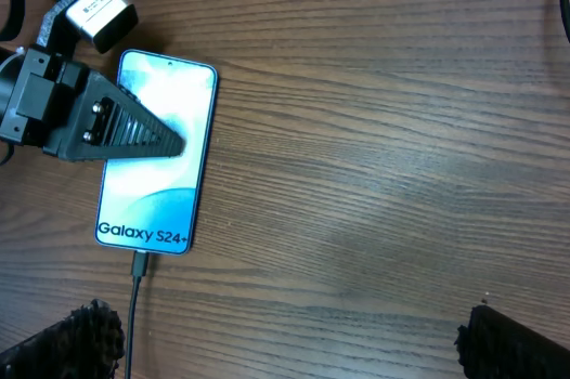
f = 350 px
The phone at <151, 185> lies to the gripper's left.
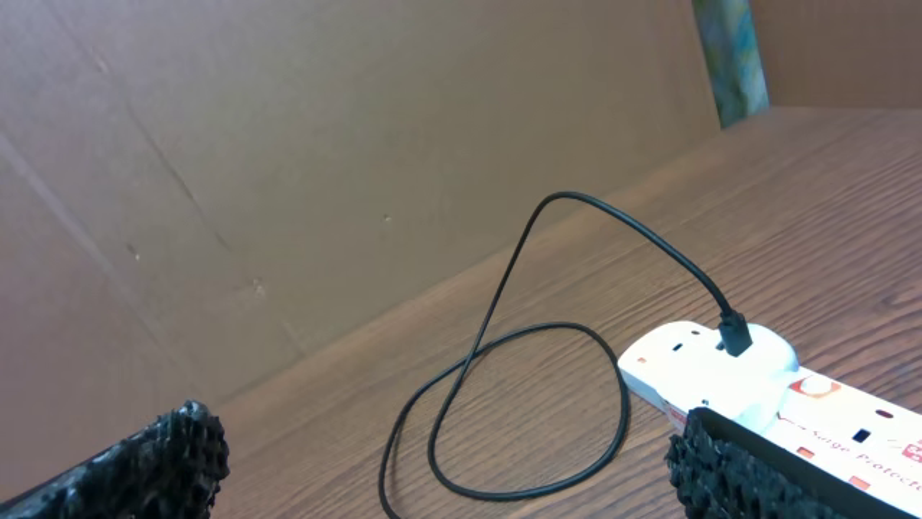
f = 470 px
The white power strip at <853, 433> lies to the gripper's right.
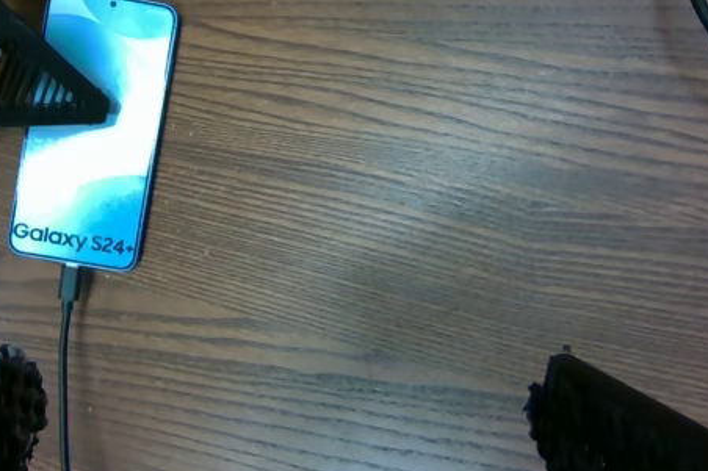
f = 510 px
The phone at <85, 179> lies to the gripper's left.
